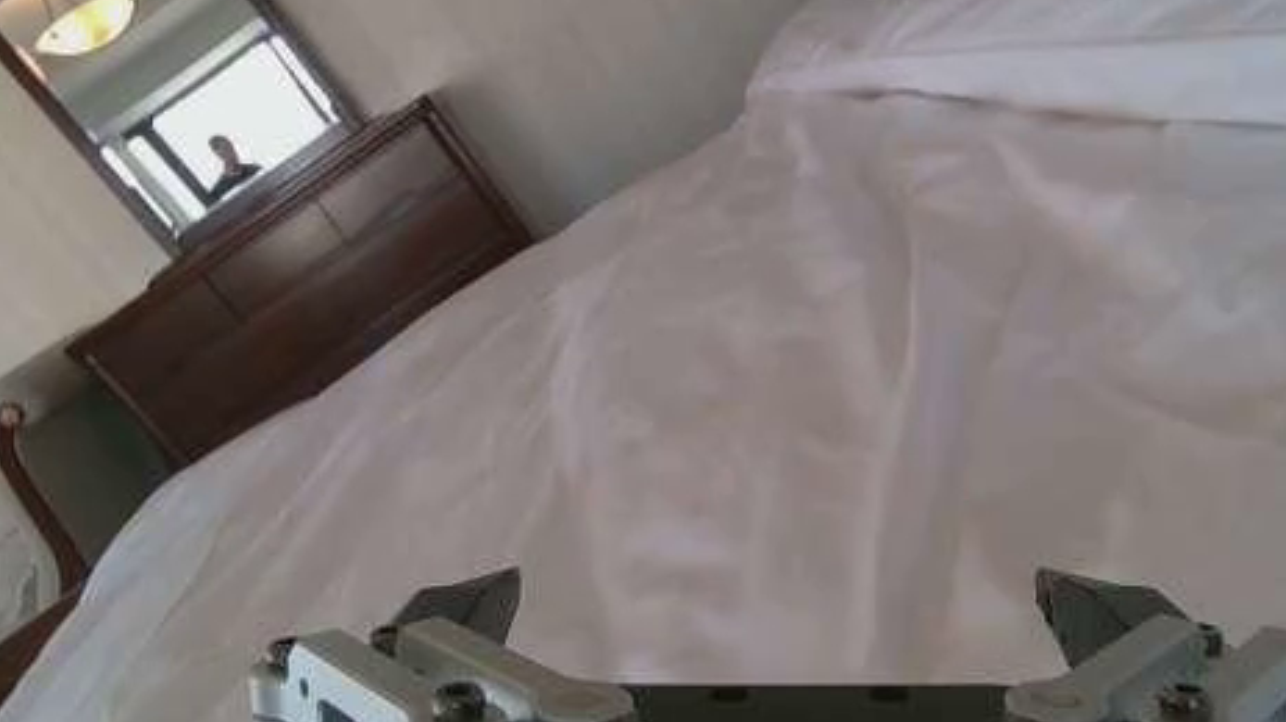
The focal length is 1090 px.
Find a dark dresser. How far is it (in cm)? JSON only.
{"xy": [393, 220], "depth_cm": 291.3}
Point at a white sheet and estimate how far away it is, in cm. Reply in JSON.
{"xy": [917, 345], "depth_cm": 55.0}
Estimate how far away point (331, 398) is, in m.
1.32
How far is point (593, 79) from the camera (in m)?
3.38
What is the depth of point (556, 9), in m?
3.31
